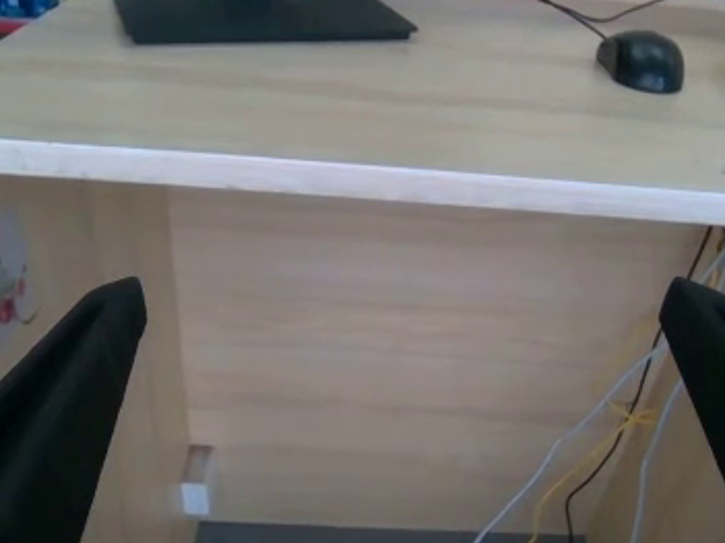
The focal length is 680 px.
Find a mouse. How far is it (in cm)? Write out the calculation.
Pixel: (641, 58)
Edges: (600, 62), (682, 62)
Apparent size = 682 - 600 = 82 px
True size ~ 5.8 cm
Distance from the camera = focal length * true size / apparent size = 680 * 5.8 / 82 = 48.1 cm
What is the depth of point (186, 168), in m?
0.326
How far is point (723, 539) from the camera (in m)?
0.887
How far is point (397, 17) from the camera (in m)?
0.553
